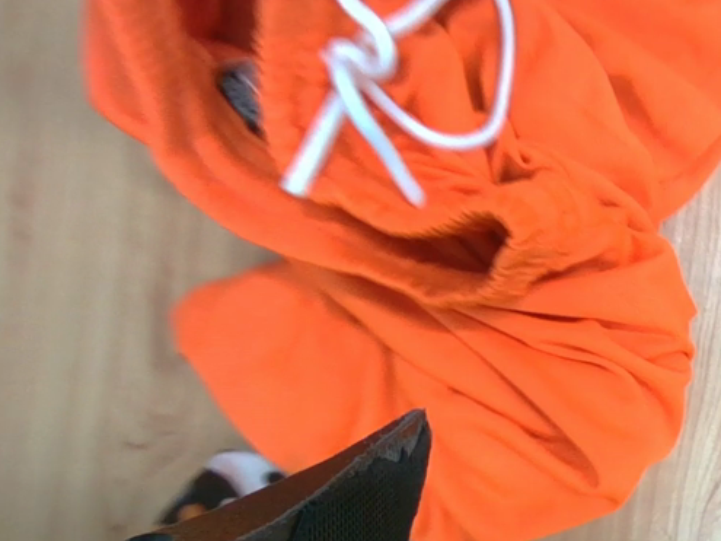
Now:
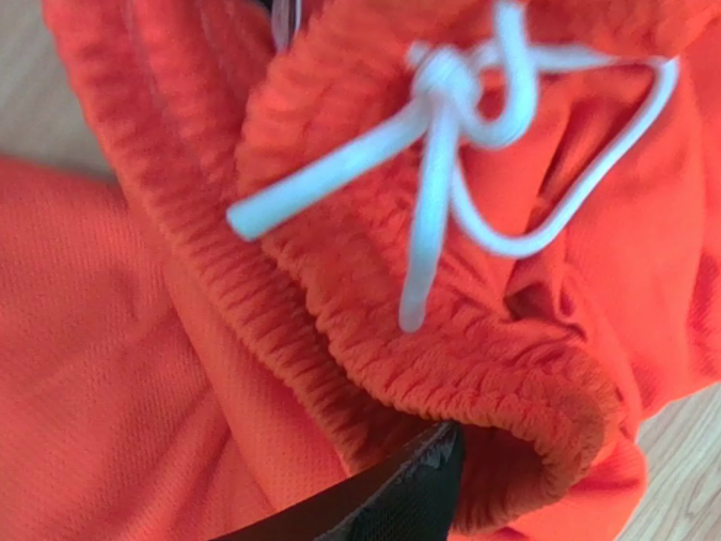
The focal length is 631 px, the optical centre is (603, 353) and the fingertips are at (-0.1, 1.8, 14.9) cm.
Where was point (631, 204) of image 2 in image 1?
[535, 74]
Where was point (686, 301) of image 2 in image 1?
[618, 113]
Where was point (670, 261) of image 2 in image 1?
[585, 93]
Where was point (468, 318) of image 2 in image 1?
[477, 202]
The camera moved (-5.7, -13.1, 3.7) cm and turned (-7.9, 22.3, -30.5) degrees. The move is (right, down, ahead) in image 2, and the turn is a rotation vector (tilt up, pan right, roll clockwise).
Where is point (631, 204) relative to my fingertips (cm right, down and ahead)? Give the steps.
Match in image 1: (535, 74)
Lens distortion: small
Corrected for the turn = (535, 74) rotated by (7.9, -22.3, 30.5) degrees = (471, -126)
Disparity in y = -126 - 204 = -330 px
Pixels from centre = -126 - 353 = -479 px
Depth = (focal length · move down - pixels from centre · move ahead) / disparity = (631 · (-13.1) - (-479) · 3.7) / (-330) = (-8266.1 - (-1772.3)) / (-330) = -6493.8 / (-330) = 19.7 cm
Right of the camera = (x - centre x) · depth / focal length = (631 - 603) · 19.7 / 631 = 0.9 cm
Down from the camera = (y - centre y) · depth / focal length = (204 - 353) · 19.7 / 631 = -4.7 cm
From the fingertips = (right, down, depth) - fingertips = (0.9, -4.7, 19.7) - (-0.1, 1.8, 14.9) = (1.0, -6.5, 4.8) cm
Is that point where the fingertips would close? no
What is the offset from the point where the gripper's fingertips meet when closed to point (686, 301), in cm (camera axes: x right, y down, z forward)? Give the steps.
Match in image 1: (618, 113)
Lens distortion: small
Corrected for the turn = (618, 113) rotated by (7.9, -22.3, 30.5) degrees = (528, -20)
Disparity in y = -20 - 301 = -321 px
Pixels from centre = -20 - 353 = -373 px
Depth = (focal length · move down - pixels from centre · move ahead) / disparity = (631 · (-13.1) - (-373) · 3.7) / (-321) = (-8266.1 - (-1380.1)) / (-321) = -6886 / (-321) = 21.5 cm
Right of the camera = (x - centre x) · depth / focal length = (686 - 603) · 21.5 / 631 = 2.8 cm
Down from the camera = (y - centre y) · depth / focal length = (301 - 353) · 21.5 / 631 = -1.8 cm
From the fingertips = (right, down, depth) - fingertips = (2.8, -1.8, 21.5) - (-0.1, 1.8, 14.9) = (2.9, -3.6, 6.6) cm
Is that point where the fingertips would close? no
